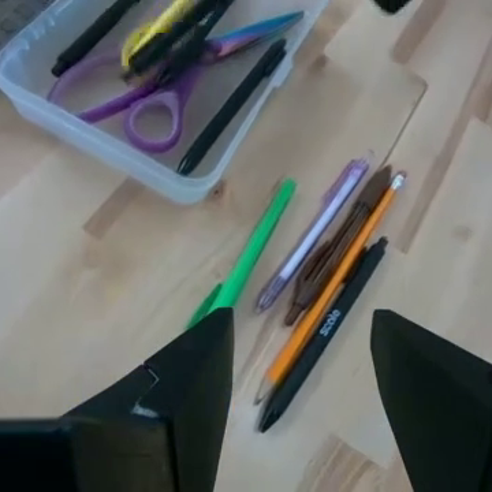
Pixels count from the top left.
The fingertips would draw even with the green marker at pixel (258, 246) after a forward move of 17.6 cm.
Laterally, the green marker at pixel (258, 246) lies away from the gripper tips by 1.4 cm left.
